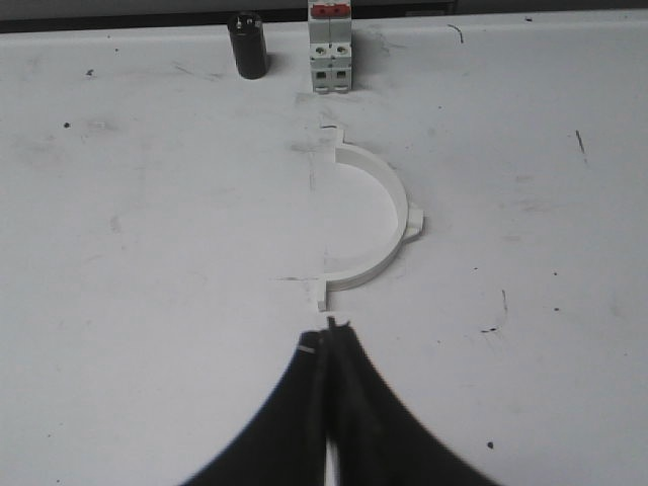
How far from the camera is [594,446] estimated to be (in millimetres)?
309

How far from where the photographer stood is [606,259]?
36.8 cm

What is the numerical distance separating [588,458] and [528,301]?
4.04 inches

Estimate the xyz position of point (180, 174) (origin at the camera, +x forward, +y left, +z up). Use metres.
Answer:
(0.419, 0.118, 0.047)

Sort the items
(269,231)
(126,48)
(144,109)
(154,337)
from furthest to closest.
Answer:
(126,48)
(144,109)
(269,231)
(154,337)

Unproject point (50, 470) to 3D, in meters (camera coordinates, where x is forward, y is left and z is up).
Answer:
(0.314, 0.169, -0.149)

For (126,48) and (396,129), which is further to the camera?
(126,48)

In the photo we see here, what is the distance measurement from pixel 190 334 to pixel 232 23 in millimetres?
263

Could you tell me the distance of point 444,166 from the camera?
0.413 meters

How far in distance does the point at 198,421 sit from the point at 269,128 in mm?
246

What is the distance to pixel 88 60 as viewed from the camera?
0.487 metres

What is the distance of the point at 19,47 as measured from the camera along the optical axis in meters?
0.500

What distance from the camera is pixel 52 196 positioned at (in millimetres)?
411

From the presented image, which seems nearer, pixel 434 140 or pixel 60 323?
pixel 60 323

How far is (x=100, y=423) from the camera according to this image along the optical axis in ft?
1.071

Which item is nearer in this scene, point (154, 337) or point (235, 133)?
point (154, 337)

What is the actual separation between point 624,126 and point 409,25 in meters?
0.215

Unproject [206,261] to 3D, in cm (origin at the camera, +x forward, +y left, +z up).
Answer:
(38.0, 8.7, -2.3)

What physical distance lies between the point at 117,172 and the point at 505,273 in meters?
0.321

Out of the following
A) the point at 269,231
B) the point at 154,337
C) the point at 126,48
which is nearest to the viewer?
the point at 154,337

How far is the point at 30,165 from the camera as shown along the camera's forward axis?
1.402ft

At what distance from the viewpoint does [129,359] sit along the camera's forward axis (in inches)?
13.61

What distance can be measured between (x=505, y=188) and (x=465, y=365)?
0.149 m
